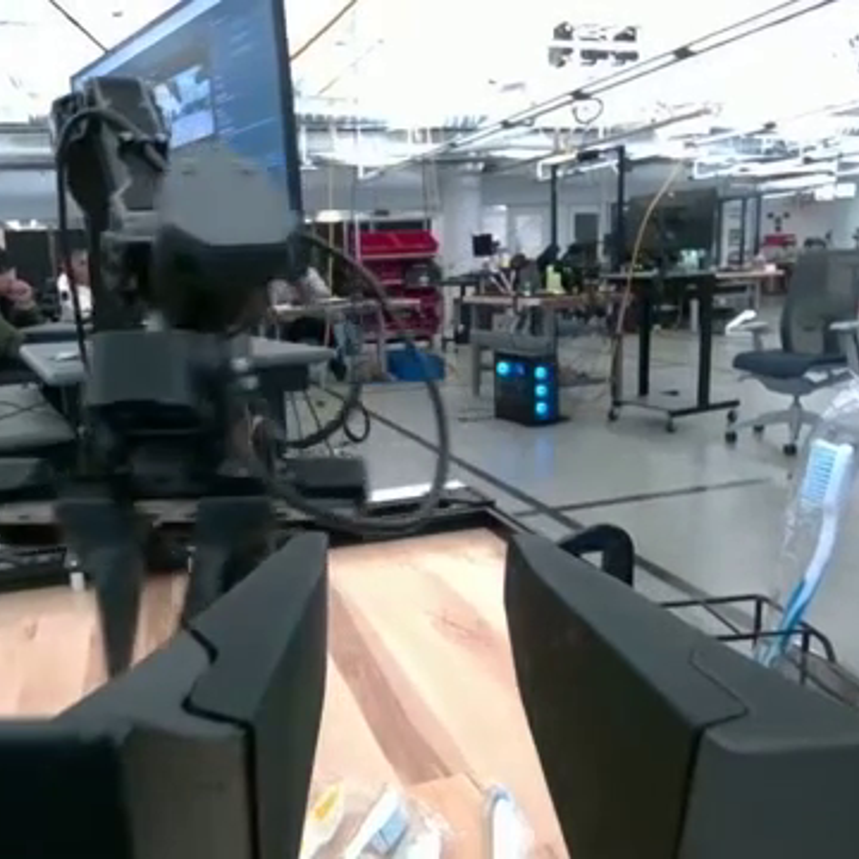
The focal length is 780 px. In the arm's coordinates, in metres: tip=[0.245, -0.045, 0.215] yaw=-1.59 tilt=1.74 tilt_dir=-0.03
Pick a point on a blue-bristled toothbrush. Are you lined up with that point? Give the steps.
Blue-bristled toothbrush: at (829, 461)
Where the gripper would land if lowered straight down: below the image
Offset right in the image ≈ 0.202 m
Offset up in the image ≈ 0.230 m
Image right, in the arm's axes = (cos(yaw), sin(yaw)) = (cos(-1.59), sin(-1.59)) = (-0.019, -1.000)
Image up, in the arm's axes = (-sin(yaw), cos(yaw)) = (1.000, -0.019)
Move = offset right × image right + offset up × image up = 0.202 × (-0.019, -1.000) + 0.230 × (1.000, -0.019) = (0.226, -0.206) m
New position = tip + move = (0.245, -0.045) + (0.226, -0.206) = (0.471, -0.251) m
Distance to move = √(0.226² + (-0.206)²) = 0.306 m
Lined up (within 0.02 m)? 0.306 ≥ 0.02, so no
